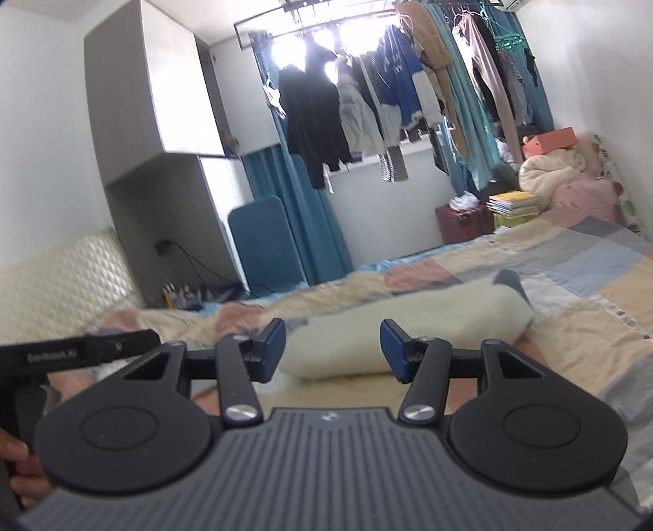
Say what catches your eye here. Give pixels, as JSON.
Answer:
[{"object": "padded headboard", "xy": [61, 282]}]

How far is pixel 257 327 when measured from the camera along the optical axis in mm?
890

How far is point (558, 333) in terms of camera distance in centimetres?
42.0

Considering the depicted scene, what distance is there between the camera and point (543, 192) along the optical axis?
1492 millimetres

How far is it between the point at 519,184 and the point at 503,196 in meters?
0.283

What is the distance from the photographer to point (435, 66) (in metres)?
1.356

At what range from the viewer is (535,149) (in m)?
1.603

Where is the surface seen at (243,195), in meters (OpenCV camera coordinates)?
(-0.671, -0.447, 2.228)

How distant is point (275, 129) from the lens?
2297 millimetres

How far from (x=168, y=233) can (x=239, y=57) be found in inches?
64.25

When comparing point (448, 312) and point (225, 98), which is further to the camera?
point (225, 98)

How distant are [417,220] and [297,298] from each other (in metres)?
1.856

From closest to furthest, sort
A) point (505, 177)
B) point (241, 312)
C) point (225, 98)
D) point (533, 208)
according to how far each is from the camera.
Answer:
point (241, 312) < point (533, 208) < point (505, 177) < point (225, 98)

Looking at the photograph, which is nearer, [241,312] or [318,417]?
[318,417]

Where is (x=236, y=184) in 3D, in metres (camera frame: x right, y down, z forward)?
(-0.697, -0.508, 2.122)

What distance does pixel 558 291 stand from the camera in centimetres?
52.8

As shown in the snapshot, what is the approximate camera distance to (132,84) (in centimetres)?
115.1

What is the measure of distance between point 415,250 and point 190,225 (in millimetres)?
1880
